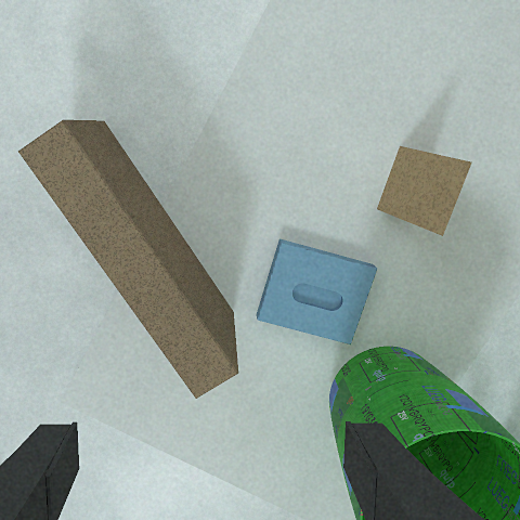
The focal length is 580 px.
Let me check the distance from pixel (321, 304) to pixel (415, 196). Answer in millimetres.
90 millimeters.
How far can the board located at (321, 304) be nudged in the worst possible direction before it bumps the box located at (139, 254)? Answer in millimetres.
15 millimeters.
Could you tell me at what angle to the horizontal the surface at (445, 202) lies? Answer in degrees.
69°.
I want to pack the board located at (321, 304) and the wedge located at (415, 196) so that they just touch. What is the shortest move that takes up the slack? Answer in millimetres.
34 millimeters.
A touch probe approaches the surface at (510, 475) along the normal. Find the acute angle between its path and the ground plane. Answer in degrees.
2°.
